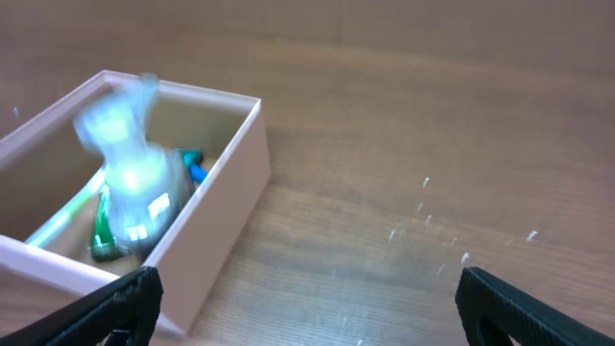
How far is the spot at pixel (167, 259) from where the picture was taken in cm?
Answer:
20.0cm.
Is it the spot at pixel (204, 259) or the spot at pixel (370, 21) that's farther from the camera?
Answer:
The spot at pixel (370, 21).
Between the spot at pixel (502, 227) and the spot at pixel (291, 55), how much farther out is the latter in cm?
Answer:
25.3cm.
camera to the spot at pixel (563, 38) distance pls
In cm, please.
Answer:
52.7cm.
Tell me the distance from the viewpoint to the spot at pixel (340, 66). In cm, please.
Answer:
54.3cm.
